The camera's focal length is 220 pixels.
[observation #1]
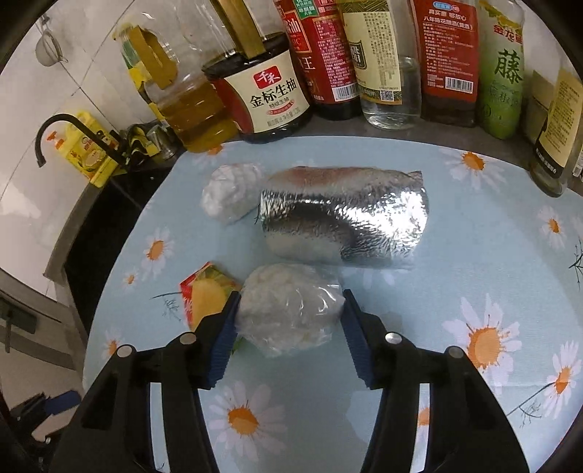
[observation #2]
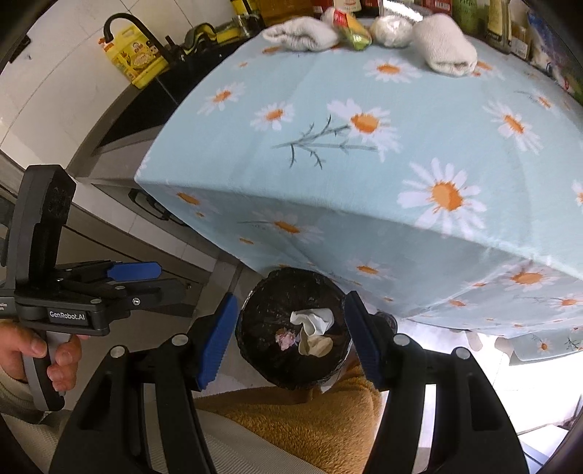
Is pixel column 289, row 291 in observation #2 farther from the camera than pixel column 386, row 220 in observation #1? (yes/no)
yes
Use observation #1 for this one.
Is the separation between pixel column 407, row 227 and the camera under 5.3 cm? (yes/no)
no
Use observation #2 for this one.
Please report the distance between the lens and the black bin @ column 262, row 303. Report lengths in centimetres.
48.7
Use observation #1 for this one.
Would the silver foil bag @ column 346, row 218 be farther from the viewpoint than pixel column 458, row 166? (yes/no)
no
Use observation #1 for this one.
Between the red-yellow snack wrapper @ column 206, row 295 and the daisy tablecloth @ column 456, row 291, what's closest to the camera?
daisy tablecloth
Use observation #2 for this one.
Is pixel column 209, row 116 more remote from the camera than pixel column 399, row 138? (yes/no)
yes
